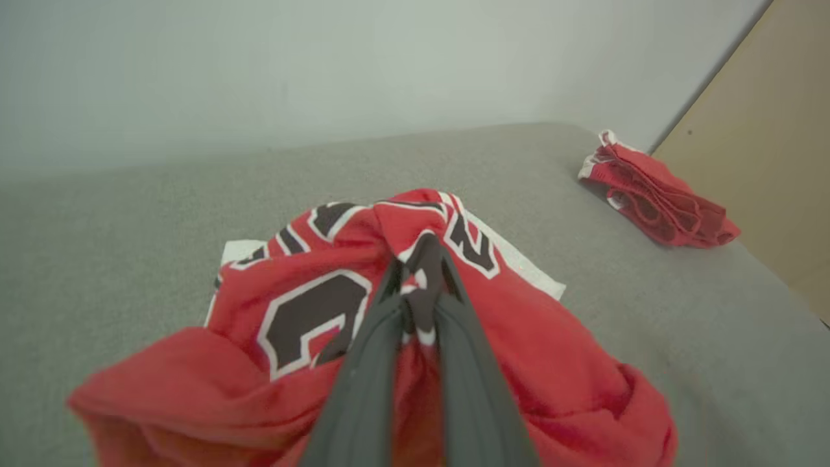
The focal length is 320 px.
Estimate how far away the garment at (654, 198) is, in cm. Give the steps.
Real span ≈ 15.5 cm
Endpoints: (593, 153), (718, 245)
Apparent span = √((718 − 593)² + (245 − 153)²) = 155 px
Distance from the camera = focal length × real span ÷ apparent span = 320 × 15.5 ÷ 155 = 32.0 cm
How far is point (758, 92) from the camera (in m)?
0.820
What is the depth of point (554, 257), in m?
0.269
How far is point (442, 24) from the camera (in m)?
0.448
